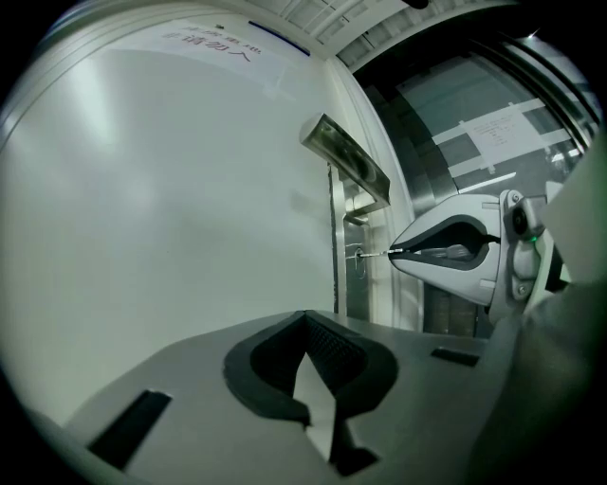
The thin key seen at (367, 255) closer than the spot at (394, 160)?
Yes
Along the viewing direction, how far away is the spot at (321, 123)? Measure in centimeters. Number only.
7.4
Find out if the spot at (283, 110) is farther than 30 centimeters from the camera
No
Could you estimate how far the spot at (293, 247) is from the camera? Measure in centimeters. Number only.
12.9
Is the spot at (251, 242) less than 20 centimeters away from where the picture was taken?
Yes
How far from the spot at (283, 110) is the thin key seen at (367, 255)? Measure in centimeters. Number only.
22.8
